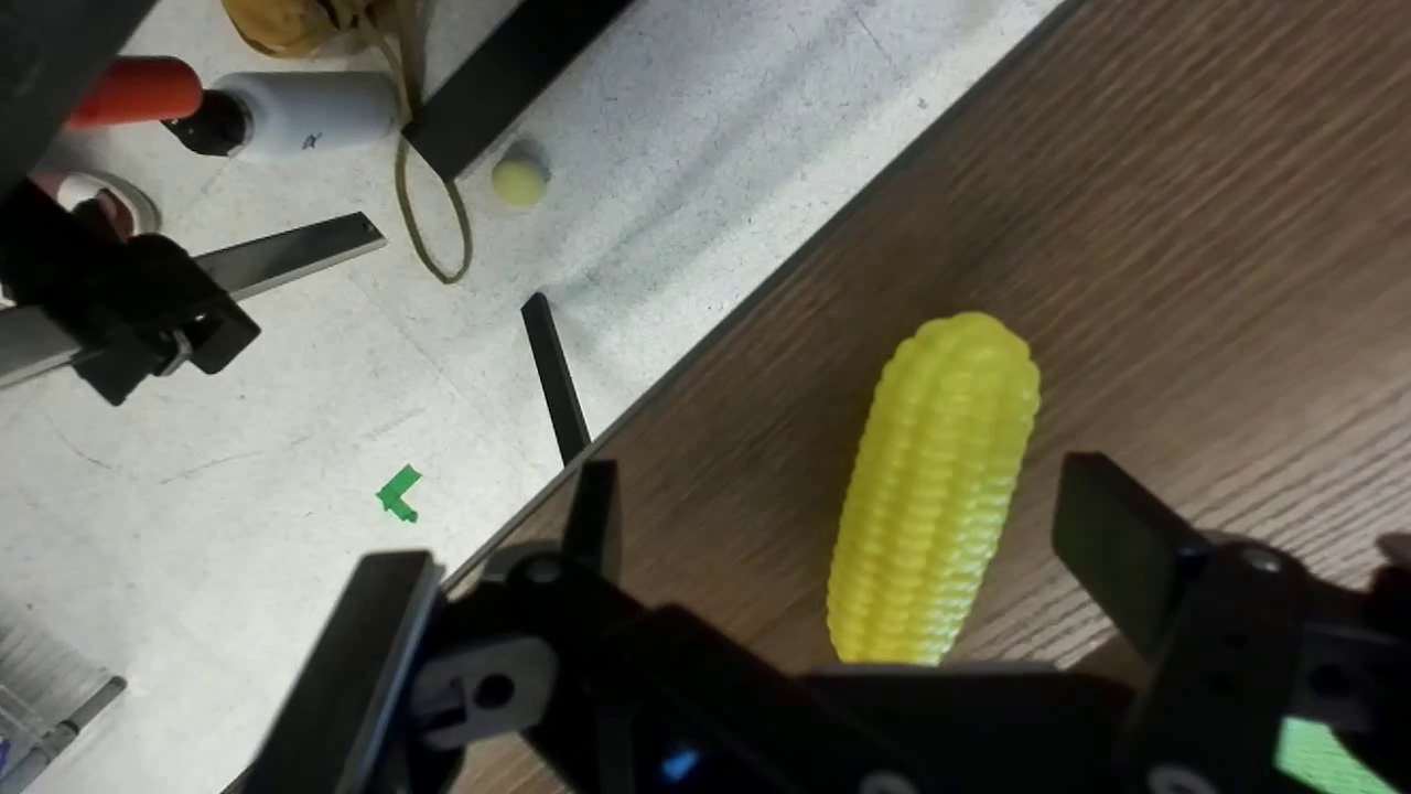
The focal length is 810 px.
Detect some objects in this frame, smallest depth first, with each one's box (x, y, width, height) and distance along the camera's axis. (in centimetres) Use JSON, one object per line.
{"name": "yellow corn cob", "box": [828, 313, 212, 351], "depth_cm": 17.1}
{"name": "white plastic bottle", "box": [165, 72, 234, 89], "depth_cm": 66.6}
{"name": "yellow ball", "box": [491, 158, 56, 49], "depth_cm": 92.1}
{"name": "green object", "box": [376, 464, 45, 59], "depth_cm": 111.2}

